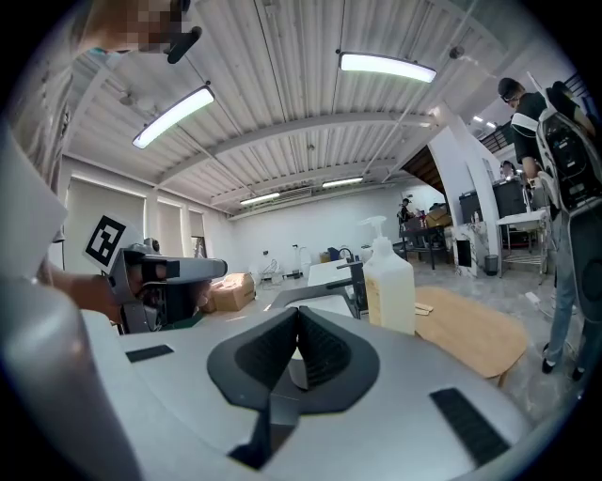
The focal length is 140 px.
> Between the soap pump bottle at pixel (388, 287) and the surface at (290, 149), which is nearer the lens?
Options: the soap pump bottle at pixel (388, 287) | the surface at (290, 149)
the soap pump bottle at pixel (388, 287)
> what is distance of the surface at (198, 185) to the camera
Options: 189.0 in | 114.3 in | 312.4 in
114.3 in
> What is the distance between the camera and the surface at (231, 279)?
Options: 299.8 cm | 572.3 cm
299.8 cm
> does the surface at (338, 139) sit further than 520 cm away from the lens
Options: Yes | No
No
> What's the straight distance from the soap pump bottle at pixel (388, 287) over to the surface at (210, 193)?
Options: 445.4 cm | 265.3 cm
445.4 cm
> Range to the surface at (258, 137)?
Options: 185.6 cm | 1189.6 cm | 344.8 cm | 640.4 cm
185.6 cm
